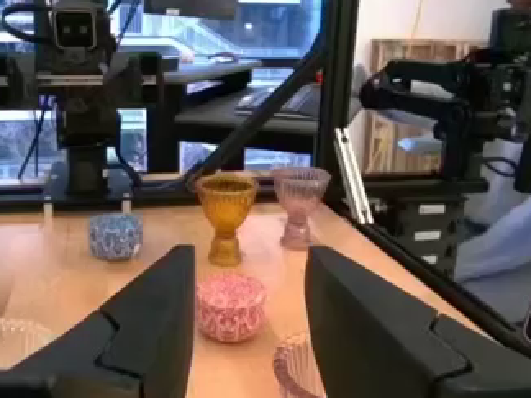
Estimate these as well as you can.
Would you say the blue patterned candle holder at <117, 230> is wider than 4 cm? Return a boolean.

True

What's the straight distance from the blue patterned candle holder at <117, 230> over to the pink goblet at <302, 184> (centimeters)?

22.5 cm.

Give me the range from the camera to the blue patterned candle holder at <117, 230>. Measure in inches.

23.5 in.

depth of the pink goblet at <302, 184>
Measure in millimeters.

636 mm.

